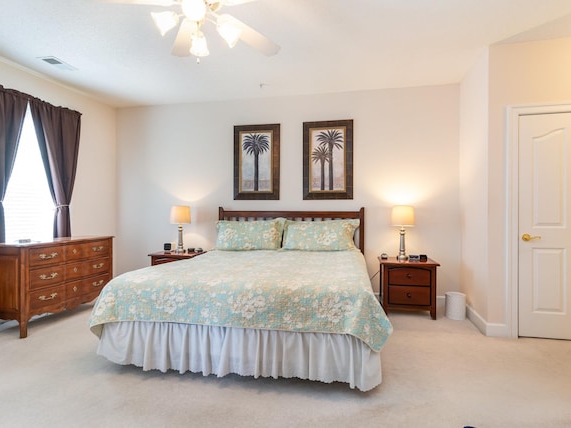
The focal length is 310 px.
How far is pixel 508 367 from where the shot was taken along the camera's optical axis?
7.35ft

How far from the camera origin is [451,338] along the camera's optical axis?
2814 millimetres

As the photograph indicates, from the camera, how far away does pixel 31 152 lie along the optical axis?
12.2 ft

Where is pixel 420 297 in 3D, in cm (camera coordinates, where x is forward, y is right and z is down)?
(341, 153, 94)

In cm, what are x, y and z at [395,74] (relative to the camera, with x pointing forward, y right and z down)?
(355, 129, -163)

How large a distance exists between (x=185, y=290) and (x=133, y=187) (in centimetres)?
332

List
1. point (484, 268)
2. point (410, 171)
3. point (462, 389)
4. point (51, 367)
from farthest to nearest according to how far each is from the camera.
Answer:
point (410, 171), point (484, 268), point (51, 367), point (462, 389)

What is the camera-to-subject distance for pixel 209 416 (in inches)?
69.3

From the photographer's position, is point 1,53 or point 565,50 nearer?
point 565,50

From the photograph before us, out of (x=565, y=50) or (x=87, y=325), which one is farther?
(x=87, y=325)

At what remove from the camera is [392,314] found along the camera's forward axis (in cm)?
354

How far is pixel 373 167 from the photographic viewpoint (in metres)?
4.03

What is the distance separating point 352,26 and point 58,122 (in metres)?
3.68

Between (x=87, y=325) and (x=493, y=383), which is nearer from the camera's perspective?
(x=493, y=383)

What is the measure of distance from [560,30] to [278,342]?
3.49 m

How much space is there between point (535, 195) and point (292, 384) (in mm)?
2707

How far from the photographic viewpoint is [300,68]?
3.43m

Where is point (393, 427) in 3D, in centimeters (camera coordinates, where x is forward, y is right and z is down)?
(163, 58, 114)

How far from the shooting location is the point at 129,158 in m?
4.86

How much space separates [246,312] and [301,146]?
2777mm

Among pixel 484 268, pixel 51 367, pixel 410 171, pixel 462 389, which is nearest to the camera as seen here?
pixel 462 389

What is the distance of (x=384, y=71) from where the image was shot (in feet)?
11.4

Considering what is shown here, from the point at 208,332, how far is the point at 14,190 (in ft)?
10.0
